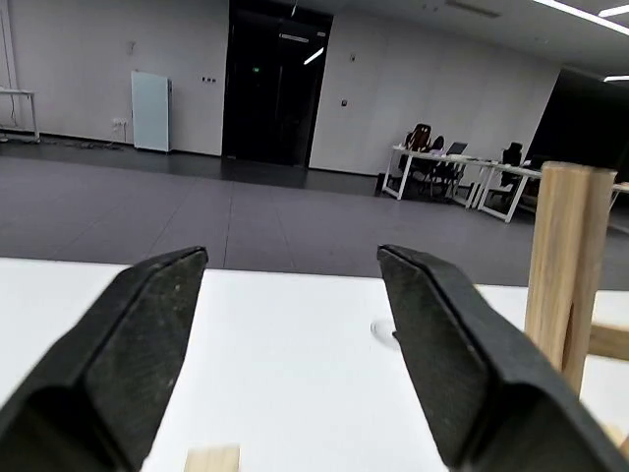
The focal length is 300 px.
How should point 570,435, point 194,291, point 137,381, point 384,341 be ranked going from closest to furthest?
point 570,435 → point 137,381 → point 194,291 → point 384,341

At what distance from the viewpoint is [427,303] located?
0.07m

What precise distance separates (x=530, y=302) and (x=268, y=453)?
22.8 cm

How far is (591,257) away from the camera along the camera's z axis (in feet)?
0.57

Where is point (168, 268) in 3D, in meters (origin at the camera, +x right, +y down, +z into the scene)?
(-0.036, 0.005, 0.075)

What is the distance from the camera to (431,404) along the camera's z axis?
6.8 cm

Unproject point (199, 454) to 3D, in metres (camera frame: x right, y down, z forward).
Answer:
(-0.087, 0.161, 0.232)

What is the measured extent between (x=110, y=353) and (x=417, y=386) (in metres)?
0.07

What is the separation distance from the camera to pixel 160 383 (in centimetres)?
7.1

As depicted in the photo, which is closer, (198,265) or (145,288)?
(145,288)

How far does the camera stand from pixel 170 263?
0.252ft

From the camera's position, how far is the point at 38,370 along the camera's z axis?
0.05m

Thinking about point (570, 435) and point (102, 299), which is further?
point (102, 299)

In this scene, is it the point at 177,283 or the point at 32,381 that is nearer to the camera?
the point at 32,381

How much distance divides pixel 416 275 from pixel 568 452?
0.127ft

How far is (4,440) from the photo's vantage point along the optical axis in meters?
0.04

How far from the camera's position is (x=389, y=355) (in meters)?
0.38

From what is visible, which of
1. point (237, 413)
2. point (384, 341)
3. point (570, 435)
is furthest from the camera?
point (384, 341)

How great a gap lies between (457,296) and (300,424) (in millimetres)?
261

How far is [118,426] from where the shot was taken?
5.6 cm

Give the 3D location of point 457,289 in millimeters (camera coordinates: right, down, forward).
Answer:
(32, 9, 64)

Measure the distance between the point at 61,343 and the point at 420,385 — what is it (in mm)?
76
